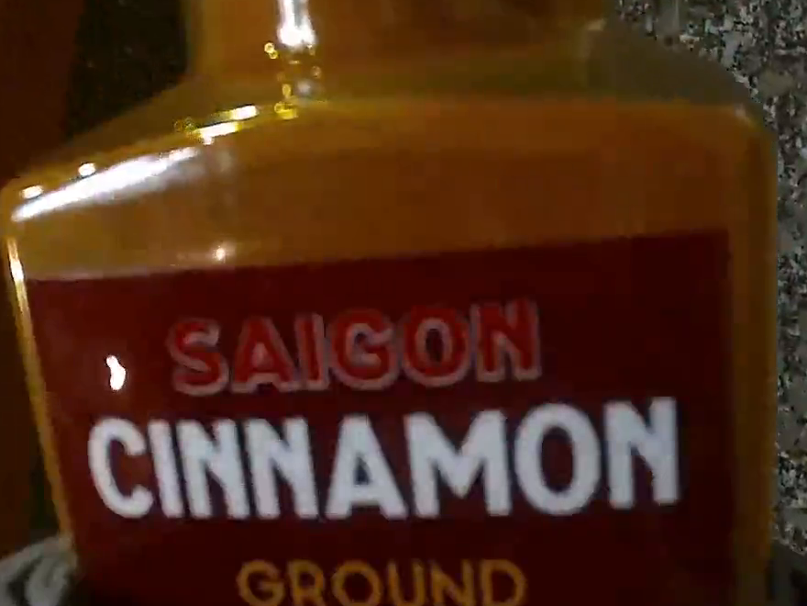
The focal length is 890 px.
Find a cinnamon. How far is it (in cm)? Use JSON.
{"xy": [393, 274], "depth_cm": 7.9}
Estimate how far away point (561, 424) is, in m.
0.080
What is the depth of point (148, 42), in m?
0.473
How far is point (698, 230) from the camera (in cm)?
7.7
